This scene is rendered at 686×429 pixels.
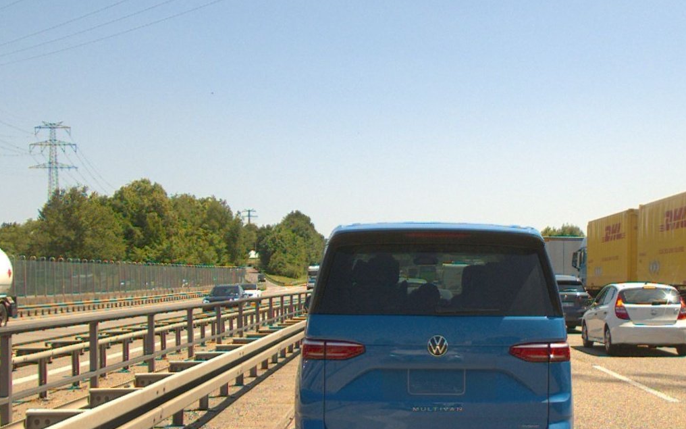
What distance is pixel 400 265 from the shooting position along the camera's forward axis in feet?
27.1

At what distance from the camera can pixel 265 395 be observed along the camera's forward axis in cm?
1355

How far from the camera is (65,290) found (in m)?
78.9

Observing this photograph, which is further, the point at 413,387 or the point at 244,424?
the point at 244,424

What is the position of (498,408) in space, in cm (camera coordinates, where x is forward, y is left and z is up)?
(680, -98, -117)

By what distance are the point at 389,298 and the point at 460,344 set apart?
1.80ft

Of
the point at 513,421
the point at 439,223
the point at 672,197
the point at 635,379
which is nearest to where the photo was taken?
the point at 513,421

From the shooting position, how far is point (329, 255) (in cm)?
722

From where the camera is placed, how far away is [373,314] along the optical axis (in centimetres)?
693

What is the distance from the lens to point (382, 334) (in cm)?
691

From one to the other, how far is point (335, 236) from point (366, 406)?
3.46ft

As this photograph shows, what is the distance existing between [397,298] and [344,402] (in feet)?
2.36

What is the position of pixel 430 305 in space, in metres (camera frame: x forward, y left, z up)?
(7.51, -0.61, -0.60)

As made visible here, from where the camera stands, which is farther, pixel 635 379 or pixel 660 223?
pixel 660 223

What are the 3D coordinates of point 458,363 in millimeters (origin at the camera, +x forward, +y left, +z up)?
(6892, -737, -905)

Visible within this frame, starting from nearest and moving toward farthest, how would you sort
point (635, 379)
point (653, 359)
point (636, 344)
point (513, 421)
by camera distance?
point (513, 421) < point (635, 379) < point (653, 359) < point (636, 344)

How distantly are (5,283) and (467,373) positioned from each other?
38.8 meters

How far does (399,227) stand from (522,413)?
138 centimetres

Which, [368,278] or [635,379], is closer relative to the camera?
[368,278]

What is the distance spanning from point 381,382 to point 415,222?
121cm

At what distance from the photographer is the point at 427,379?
22.9ft

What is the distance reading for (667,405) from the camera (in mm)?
13141

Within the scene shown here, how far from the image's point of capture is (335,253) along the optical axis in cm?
713
